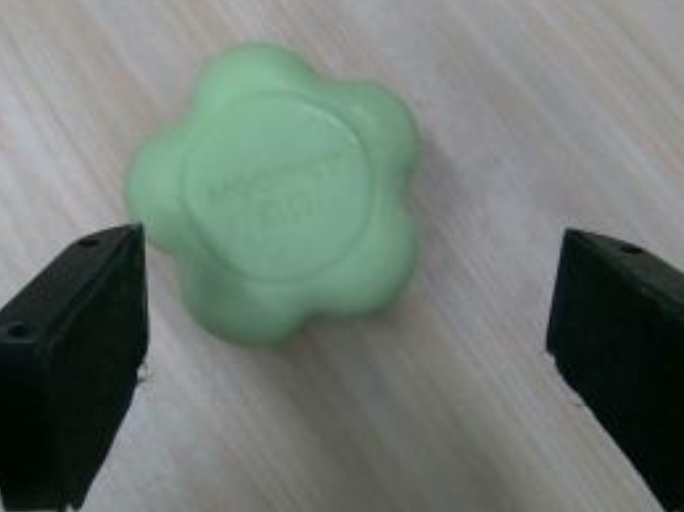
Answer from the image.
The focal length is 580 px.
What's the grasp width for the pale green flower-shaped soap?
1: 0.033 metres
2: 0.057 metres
2

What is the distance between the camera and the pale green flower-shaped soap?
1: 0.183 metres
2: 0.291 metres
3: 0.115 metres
3

